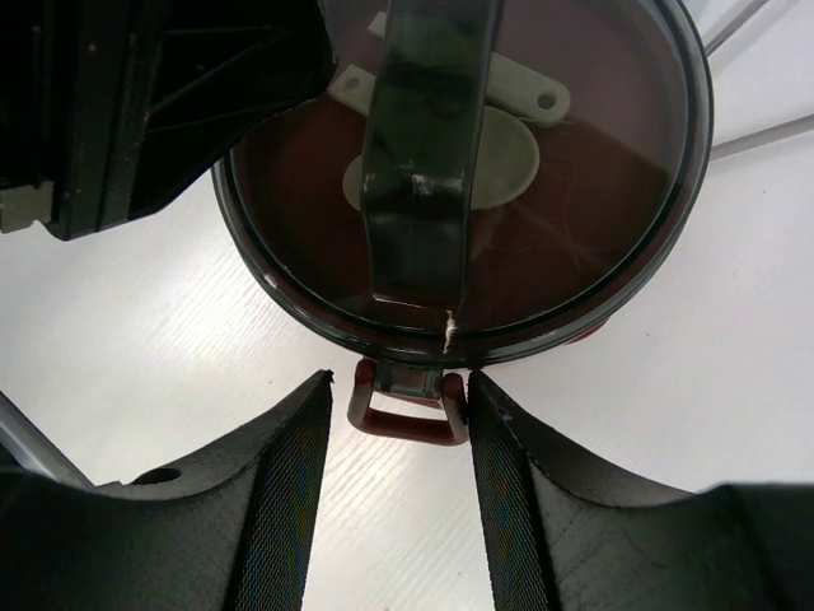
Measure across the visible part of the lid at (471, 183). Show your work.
Physical size ≈ 14.1 cm
Edge pixels: (219, 183), (698, 183)
Apparent size = 698 − 219 = 479 px
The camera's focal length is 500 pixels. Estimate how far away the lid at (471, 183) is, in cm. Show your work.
Distance = focal length × physical size / apparent size = 500 × 14.1 / 479 = 14.7 cm
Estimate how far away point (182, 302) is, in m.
0.331
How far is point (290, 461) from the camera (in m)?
0.096
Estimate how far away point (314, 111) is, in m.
0.160
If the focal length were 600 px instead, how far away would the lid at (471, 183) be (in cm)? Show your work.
Distance = focal length × physical size / apparent size = 600 × 14.1 / 479 = 17.7 cm
